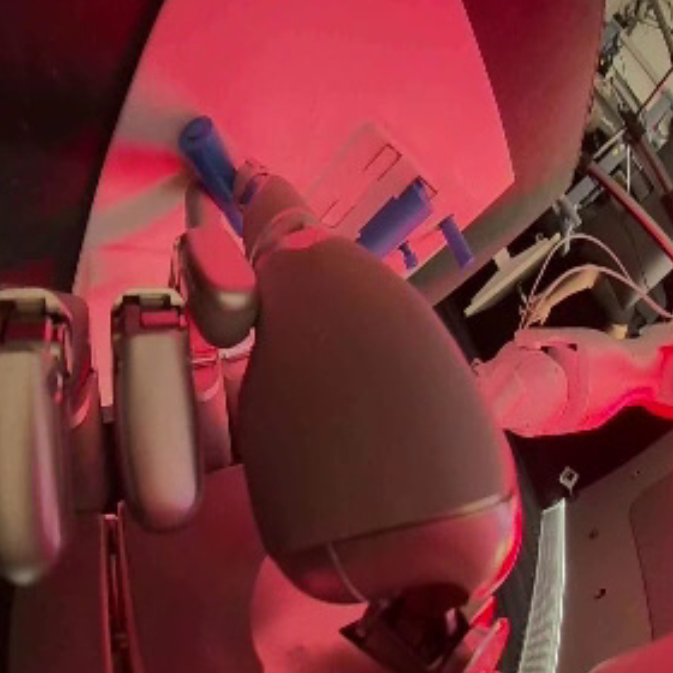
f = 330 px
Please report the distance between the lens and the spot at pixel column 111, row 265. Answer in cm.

Roughly 13.5 cm.

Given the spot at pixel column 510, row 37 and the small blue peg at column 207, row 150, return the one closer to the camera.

The small blue peg at column 207, row 150.

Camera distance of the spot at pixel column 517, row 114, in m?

Roughly 0.231 m.

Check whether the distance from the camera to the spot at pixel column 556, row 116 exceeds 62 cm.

No.

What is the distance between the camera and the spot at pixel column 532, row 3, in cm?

Roughly 13.5 cm.

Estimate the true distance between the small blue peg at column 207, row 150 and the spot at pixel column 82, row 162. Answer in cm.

Roughly 5.0 cm.

